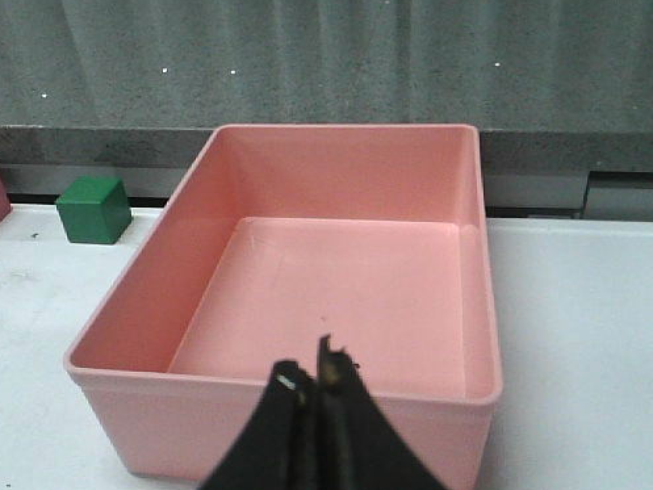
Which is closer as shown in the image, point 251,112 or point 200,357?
point 200,357

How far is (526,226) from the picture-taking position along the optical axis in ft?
2.060

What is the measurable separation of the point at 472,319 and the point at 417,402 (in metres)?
0.133

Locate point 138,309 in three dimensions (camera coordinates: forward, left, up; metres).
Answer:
(0.442, 0.129, -0.044)

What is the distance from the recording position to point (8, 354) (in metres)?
0.521

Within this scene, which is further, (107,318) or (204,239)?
(204,239)

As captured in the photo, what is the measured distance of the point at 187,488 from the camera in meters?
0.412

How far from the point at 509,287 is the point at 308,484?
0.493 meters

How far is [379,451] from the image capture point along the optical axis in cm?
8.3

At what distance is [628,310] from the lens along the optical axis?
0.526 metres

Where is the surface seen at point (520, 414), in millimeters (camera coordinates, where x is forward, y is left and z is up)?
(447, -131, -114)

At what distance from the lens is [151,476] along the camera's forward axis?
41.9 centimetres

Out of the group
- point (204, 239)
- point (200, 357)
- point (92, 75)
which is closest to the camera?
point (200, 357)

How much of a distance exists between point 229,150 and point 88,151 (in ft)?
0.528

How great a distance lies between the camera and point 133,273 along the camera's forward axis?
434mm

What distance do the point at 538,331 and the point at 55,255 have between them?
1.474 feet

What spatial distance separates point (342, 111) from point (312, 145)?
0.066 metres

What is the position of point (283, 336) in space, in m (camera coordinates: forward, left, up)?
(0.513, 0.034, -0.073)

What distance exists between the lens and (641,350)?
1.611ft

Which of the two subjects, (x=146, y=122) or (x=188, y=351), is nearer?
(x=188, y=351)

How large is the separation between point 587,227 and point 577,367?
186mm

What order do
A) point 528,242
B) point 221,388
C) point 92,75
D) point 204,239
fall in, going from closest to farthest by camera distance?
point 221,388 → point 204,239 → point 528,242 → point 92,75

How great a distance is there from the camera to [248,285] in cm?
56.8
